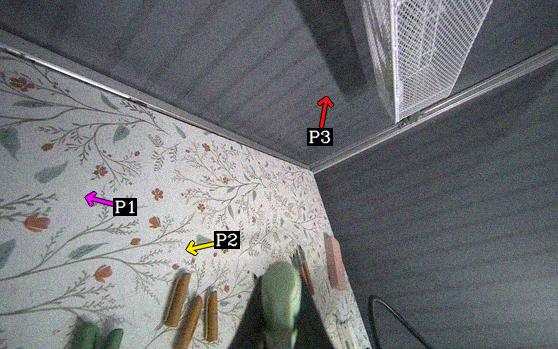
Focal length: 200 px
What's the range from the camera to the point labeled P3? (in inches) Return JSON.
{"answer_in": 20.6}
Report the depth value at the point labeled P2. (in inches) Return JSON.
{"answer_in": 11.6}
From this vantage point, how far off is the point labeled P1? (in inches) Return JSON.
{"answer_in": 8.7}
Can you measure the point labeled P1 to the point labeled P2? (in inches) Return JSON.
{"answer_in": 5.4}
